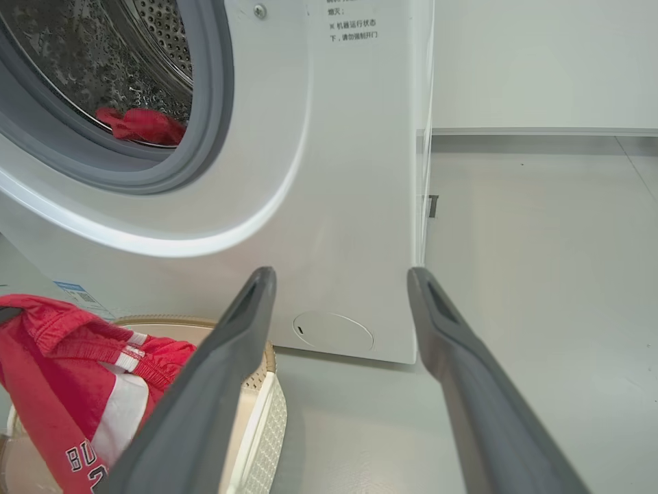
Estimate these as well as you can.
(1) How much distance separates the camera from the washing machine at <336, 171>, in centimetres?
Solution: 27.6 cm
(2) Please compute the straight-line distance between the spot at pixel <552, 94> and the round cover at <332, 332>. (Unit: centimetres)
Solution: 68.9 cm
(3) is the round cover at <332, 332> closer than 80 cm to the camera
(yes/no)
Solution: Yes
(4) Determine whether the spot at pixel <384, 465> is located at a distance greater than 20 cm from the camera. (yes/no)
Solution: Yes
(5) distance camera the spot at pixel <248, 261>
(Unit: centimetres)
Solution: 37.6 cm
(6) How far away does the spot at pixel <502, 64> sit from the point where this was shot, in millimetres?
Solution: 705 mm
